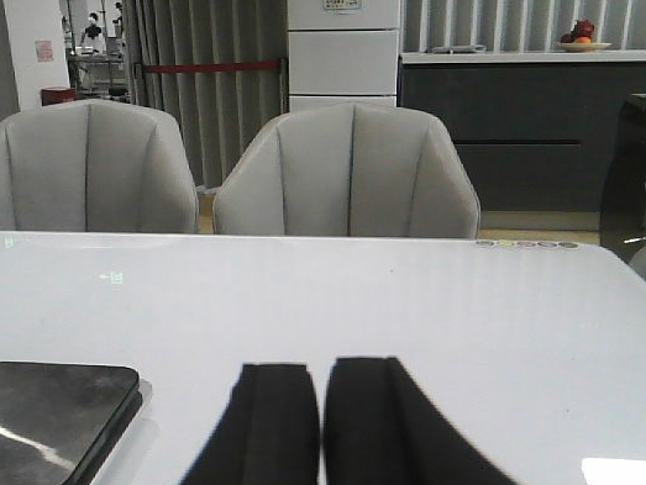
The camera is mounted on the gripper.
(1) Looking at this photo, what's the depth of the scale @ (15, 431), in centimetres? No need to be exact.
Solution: 40
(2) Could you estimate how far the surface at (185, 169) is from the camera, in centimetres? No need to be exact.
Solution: 112
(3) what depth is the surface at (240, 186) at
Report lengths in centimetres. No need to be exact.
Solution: 112
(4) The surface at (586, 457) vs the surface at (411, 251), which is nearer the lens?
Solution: surface at (586, 457)
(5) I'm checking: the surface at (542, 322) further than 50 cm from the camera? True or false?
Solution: True.
